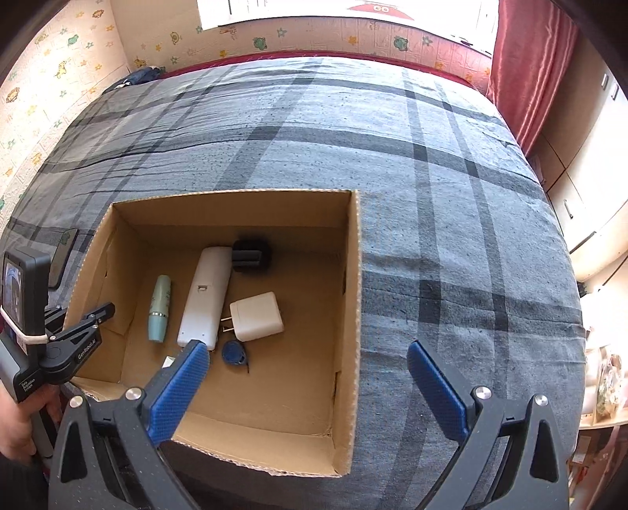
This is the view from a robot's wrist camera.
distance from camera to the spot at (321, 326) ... 25.9 cm
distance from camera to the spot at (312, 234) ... 25.9 cm
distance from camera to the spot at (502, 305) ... 25.5 cm
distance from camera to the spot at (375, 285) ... 28.1 cm
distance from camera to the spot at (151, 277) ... 29.5 cm
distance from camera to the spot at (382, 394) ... 22.5 cm
